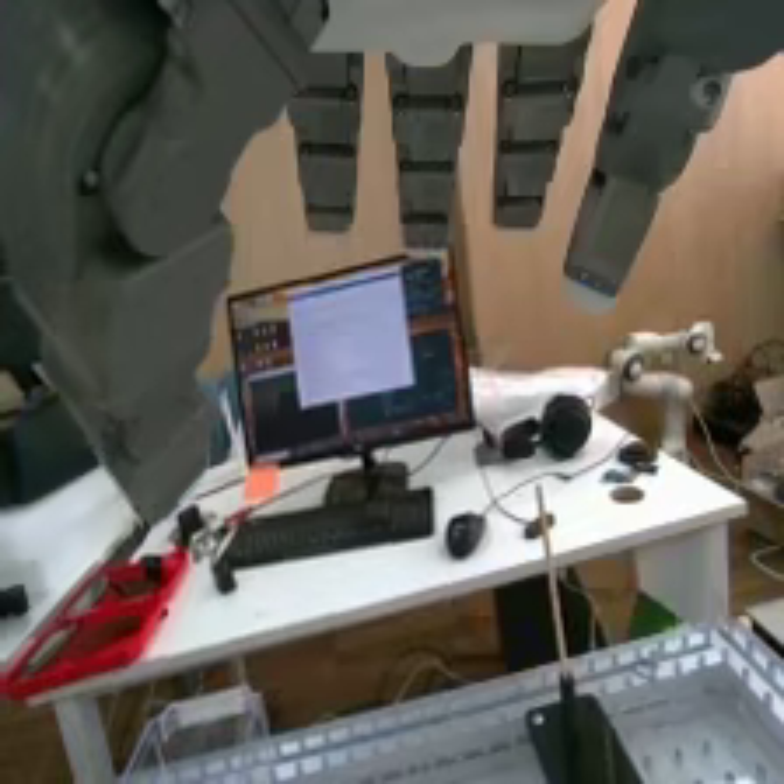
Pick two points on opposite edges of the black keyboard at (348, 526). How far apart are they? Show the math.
True size ≈ 42.1 cm
Endpoints: (227, 547), (430, 512)
Size in pixels = √((430 - 227)² + (547 - 512)²) = 206 px
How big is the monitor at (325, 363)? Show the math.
True size ≈ 51.6 cm
Endpoints: (240, 376), (462, 344)
Size in pixels = √((462 - 240)² + (376 - 344)²) = 224 px
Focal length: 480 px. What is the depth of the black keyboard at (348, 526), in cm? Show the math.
Depth = focal length × true size / size in pixels = 480 × 42.1 / 206 = 98.1 cm
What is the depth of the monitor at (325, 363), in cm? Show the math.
Depth = focal length × true size / size in pixels = 480 × 51.6 / 224 = 110.6 cm
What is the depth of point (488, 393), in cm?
113.5
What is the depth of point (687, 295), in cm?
271.1
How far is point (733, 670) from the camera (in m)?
0.440
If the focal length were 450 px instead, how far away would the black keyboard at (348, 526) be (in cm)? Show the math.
Depth = focal length × true size / size in pixels = 450 × 42.1 / 206 = 92.0 cm
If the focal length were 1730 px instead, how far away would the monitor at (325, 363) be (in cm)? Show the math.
Depth = focal length × true size / size in pixels = 1730 × 51.6 / 224 = 398.5 cm
